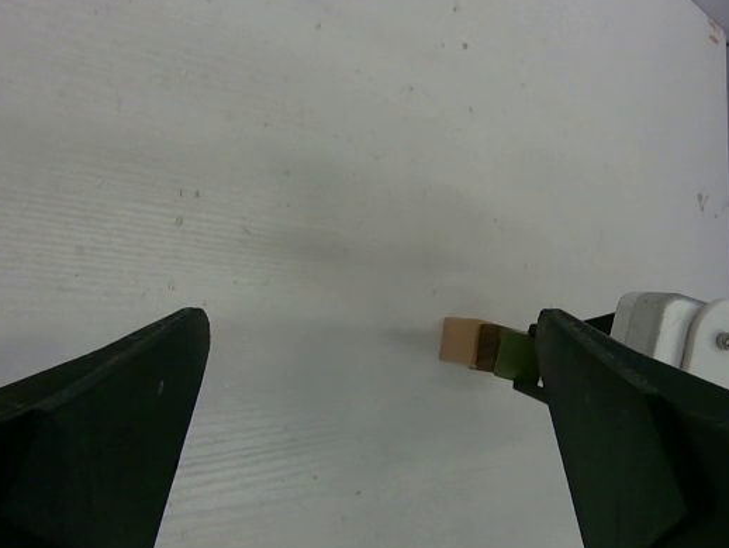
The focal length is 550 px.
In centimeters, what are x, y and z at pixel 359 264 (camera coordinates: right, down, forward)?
(-0.3, -0.6, 33.0)

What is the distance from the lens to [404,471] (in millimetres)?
347

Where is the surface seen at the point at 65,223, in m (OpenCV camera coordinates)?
(-0.125, -0.021, 0.236)

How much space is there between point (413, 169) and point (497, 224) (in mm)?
91

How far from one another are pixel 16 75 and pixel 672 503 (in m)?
0.264

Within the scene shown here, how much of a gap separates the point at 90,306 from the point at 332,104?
0.169 metres

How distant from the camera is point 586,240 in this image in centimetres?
48.5

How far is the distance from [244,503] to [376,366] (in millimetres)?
105

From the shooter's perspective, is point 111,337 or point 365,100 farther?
point 365,100

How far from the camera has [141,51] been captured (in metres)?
0.256

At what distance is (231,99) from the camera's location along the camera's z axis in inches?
11.10

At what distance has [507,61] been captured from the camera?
0.422 meters

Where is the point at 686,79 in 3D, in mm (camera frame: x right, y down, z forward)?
(393, -237, 636)

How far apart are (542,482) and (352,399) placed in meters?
0.219

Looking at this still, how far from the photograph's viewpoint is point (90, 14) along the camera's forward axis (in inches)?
9.55

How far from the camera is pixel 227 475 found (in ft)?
0.905

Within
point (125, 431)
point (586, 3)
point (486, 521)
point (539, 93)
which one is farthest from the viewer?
point (586, 3)

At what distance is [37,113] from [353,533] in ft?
0.878

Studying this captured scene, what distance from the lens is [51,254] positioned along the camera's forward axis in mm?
233

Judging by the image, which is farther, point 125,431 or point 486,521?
point 486,521

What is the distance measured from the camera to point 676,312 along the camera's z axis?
0.178 metres

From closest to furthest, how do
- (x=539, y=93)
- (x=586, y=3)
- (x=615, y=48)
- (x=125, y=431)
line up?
1. (x=125, y=431)
2. (x=539, y=93)
3. (x=586, y=3)
4. (x=615, y=48)

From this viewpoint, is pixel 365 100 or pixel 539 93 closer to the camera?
pixel 365 100
